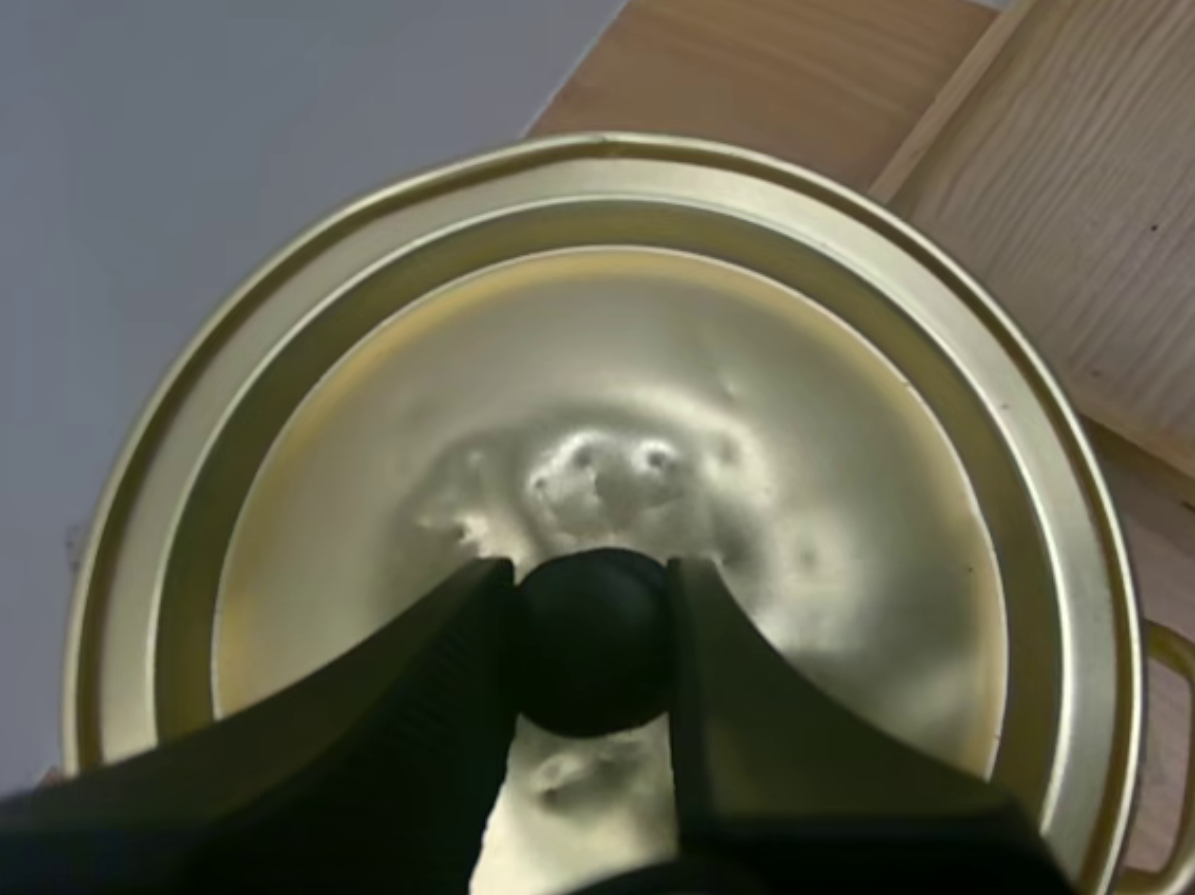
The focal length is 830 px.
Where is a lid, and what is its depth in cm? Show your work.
Pixel: (661, 347)
Edges: (140, 425), (1118, 538)
Apparent size = √((1118 − 140)² + (538 − 425)²) = 985 px
Physical size ≈ 15.8 cm
Depth = focal length × physical size / apparent size = 830 × 15.8 / 985 = 13.3 cm
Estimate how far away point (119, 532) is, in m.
0.131
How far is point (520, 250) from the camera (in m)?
0.146
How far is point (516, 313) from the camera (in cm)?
14.6
